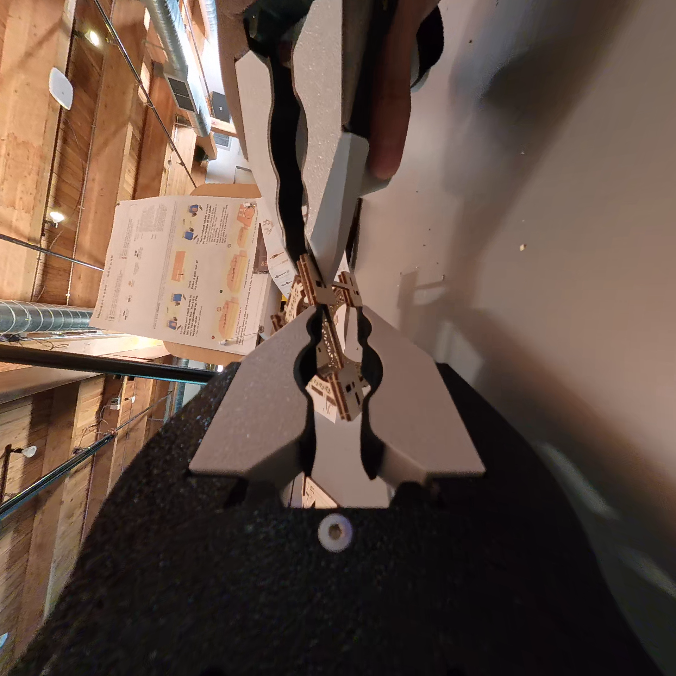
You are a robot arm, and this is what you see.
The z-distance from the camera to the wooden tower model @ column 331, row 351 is six inches.
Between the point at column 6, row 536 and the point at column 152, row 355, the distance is one hundred four inches.
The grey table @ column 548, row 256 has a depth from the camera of four inches.
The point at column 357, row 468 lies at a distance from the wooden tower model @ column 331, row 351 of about six inches.
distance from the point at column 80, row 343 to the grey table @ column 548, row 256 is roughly one hundred seventy-one inches
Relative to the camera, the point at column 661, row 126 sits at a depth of three inches.
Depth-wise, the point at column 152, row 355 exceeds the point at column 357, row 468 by one hundred eighty-two inches.
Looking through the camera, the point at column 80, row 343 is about one hundred twenty-seven inches away.
